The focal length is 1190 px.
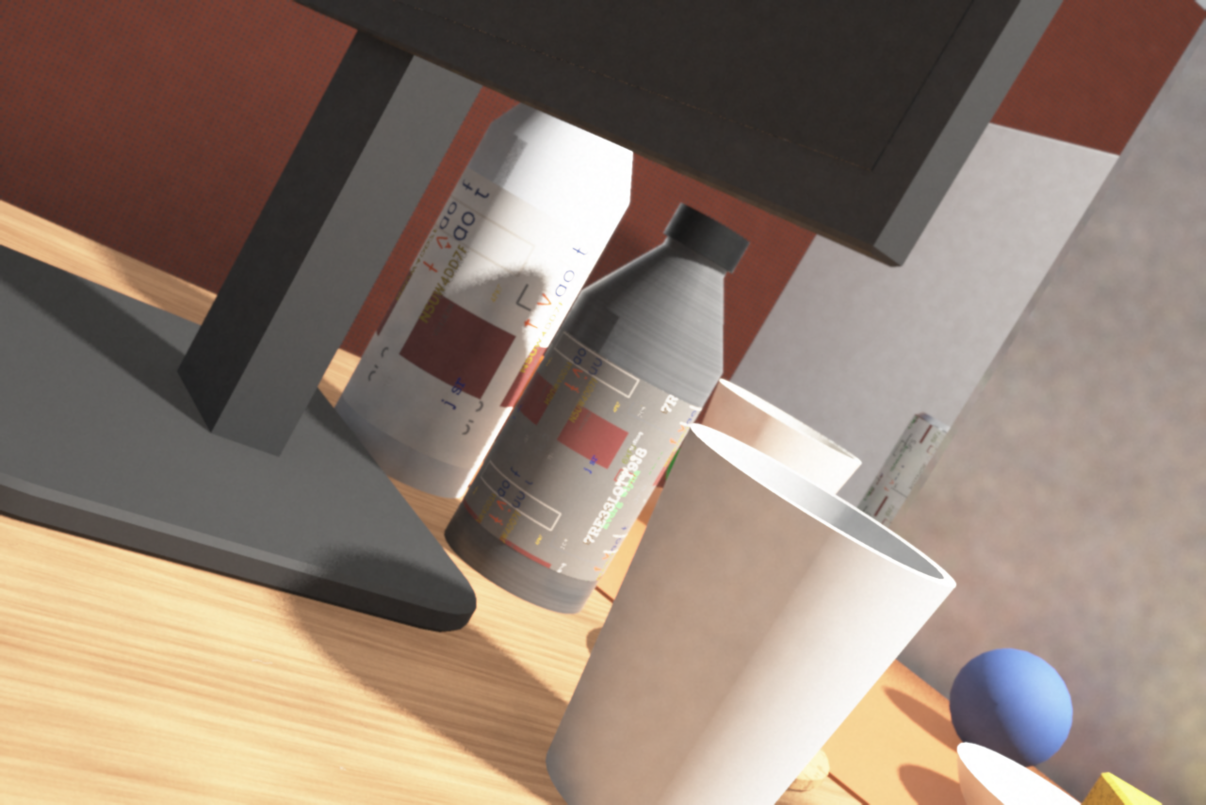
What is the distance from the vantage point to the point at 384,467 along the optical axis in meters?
0.488

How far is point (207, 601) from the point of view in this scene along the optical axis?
298 mm

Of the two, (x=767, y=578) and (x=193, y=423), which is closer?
(x=767, y=578)

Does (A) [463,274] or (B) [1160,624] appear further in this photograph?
(B) [1160,624]

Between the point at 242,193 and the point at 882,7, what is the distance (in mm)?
3194

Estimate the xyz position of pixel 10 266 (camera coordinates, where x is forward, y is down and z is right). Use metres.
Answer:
(0.438, -0.050, -0.218)

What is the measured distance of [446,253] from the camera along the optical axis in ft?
1.585

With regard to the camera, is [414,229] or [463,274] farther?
[414,229]

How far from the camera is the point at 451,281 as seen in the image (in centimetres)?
48.0

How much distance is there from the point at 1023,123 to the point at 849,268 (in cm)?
218.1

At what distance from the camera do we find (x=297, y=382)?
0.393 metres

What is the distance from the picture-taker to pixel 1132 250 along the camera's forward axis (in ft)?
2.211

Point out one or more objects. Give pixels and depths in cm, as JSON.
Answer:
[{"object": "cup", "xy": [737, 636], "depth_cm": 28.0}, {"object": "bottle", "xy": [600, 419], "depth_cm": 42.4}]

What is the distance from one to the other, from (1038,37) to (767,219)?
11.640 ft

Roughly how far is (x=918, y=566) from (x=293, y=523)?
7.05 inches

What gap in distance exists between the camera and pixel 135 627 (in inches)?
10.54

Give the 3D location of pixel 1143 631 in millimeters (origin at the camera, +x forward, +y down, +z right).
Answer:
(612, 118, 278)

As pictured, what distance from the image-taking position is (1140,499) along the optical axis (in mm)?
632
